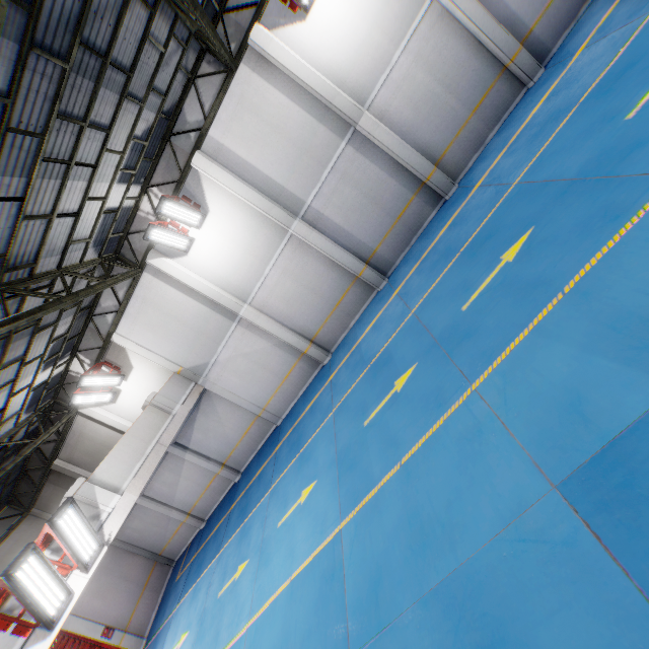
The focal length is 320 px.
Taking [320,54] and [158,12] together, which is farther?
[320,54]

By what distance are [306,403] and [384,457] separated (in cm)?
683

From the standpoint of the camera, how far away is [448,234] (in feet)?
32.2

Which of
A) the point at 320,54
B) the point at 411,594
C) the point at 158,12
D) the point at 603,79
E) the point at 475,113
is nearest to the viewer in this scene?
the point at 411,594

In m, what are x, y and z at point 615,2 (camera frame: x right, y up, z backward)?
(7.57, 8.39, -8.45)

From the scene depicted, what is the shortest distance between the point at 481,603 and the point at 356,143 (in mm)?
11784

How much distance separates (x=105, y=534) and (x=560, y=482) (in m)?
9.65

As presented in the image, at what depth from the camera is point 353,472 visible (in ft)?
24.4

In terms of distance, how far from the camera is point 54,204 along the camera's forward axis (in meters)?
7.95

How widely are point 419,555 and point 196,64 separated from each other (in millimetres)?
13699

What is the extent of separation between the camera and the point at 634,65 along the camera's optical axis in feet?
21.0

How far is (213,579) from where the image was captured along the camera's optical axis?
38.5 feet

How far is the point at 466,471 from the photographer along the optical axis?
4.77 meters

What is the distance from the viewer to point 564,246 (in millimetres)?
5449

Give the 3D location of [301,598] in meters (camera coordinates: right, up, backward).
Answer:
(-0.46, -5.58, -6.60)

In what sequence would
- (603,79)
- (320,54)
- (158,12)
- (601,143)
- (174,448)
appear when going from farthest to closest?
(174,448) > (320,54) > (158,12) > (603,79) > (601,143)

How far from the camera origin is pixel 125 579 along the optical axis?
16938 mm

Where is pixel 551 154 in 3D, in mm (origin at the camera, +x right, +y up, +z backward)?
(5083, 3809, -7277)

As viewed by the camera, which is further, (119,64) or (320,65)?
(320,65)

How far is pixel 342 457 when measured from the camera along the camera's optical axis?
8234mm

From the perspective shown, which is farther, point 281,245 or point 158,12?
point 281,245

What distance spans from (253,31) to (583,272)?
10995 mm

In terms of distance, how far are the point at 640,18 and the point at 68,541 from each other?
1669cm
